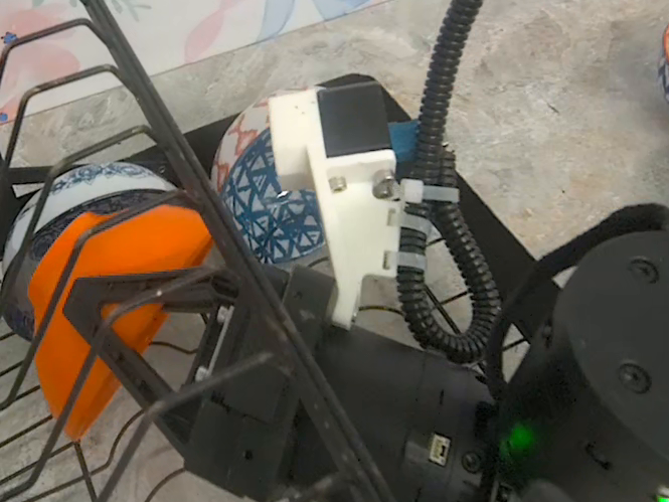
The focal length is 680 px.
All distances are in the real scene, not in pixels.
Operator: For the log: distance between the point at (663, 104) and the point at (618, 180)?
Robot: 94 millimeters
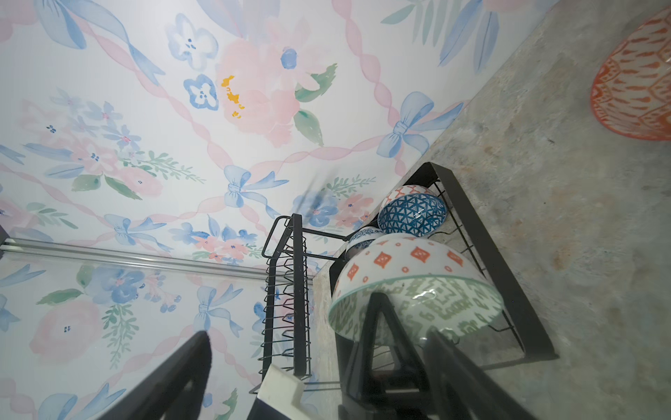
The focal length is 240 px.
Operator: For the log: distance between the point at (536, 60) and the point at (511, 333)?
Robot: 364 millimeters
